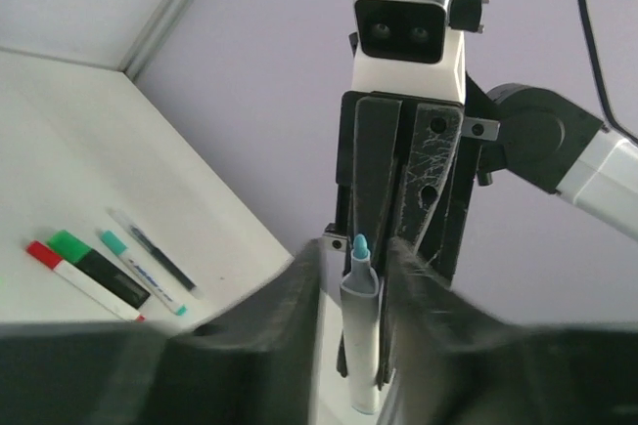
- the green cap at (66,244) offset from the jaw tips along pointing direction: 13.9 centimetres
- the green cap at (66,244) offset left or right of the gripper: left by 27.8 centimetres
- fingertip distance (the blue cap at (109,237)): 40.3 centimetres
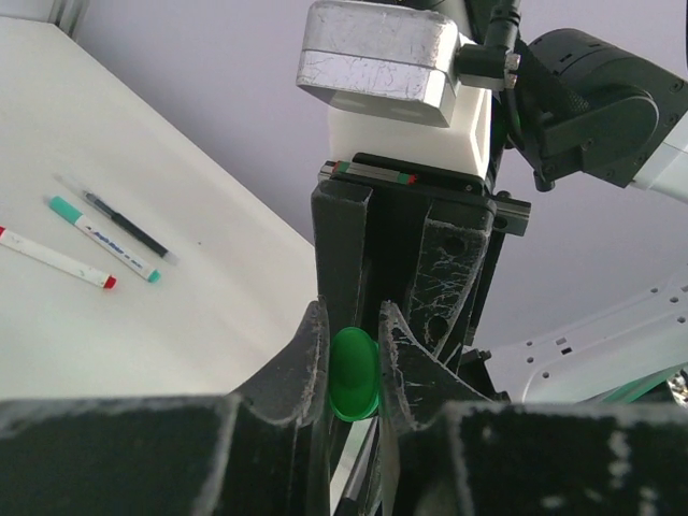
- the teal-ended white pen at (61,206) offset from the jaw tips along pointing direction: 22.9 centimetres
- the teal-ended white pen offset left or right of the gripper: left by 27.9 centimetres
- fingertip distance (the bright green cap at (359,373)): 4.0 centimetres
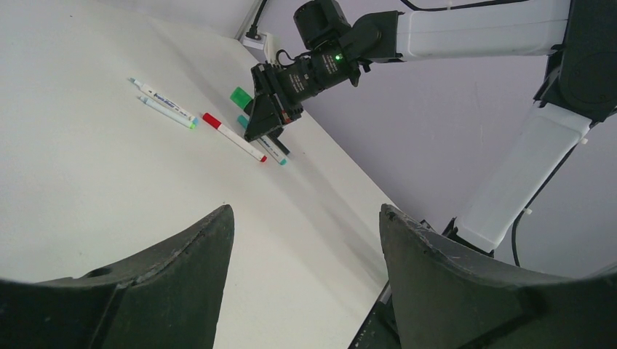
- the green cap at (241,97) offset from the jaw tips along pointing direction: 35.8 centimetres
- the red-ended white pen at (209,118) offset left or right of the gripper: left by 16.0 centimetres
